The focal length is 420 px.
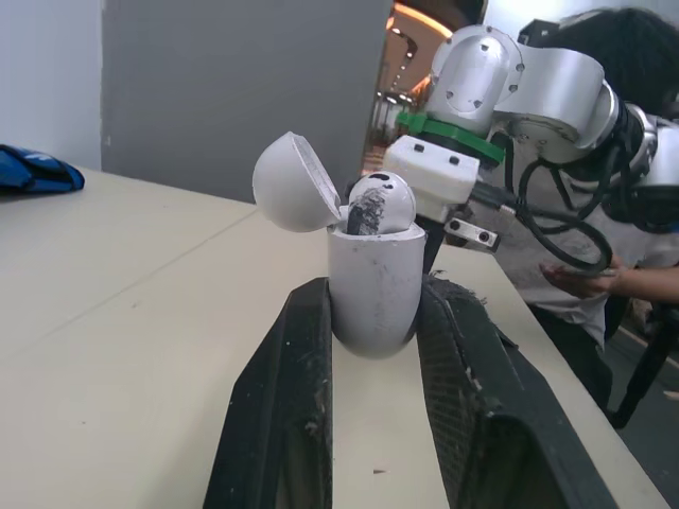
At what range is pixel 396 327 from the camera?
0.085 metres

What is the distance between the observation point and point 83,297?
333 millimetres

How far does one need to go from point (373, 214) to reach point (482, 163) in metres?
0.209

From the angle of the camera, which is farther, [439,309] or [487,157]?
[487,157]

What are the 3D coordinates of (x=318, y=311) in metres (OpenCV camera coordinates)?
(-0.004, 0.011, 0.080)

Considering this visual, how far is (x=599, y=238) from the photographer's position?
293 millimetres

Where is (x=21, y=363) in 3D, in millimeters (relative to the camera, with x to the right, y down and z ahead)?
(-188, 65, 247)

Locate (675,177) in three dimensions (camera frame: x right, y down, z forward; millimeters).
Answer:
(235, -54, 287)

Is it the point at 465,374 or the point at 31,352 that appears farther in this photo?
the point at 31,352

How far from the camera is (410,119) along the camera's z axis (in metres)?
0.269

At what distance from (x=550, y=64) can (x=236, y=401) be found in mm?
277

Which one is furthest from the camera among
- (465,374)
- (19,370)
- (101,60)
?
(101,60)

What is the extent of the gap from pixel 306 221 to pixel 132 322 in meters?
0.272

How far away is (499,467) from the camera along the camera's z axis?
61 millimetres

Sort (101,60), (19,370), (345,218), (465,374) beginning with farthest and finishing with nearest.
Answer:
(101,60), (19,370), (345,218), (465,374)

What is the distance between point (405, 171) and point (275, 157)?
17.1cm

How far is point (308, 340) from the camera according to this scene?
71 mm

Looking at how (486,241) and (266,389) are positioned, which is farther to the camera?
(486,241)

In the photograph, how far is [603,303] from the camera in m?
0.999

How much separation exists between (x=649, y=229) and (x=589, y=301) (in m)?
0.767

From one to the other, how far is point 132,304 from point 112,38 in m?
0.666

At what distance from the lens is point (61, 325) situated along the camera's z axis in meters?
0.291

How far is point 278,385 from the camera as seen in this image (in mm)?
63
